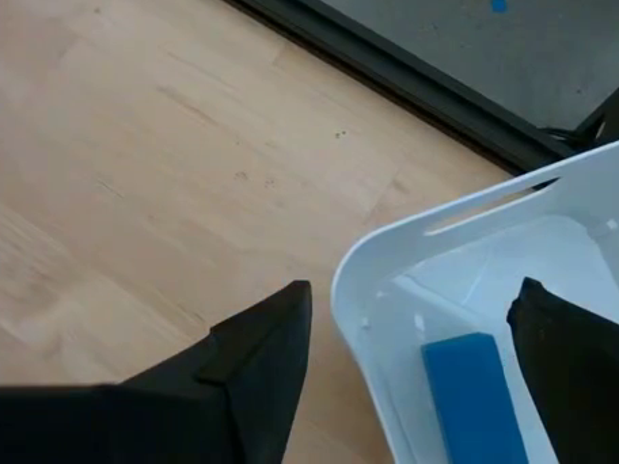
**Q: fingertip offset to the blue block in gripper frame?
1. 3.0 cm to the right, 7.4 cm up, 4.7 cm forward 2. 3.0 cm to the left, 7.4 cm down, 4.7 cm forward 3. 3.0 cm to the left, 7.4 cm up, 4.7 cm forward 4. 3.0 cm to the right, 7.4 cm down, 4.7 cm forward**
4

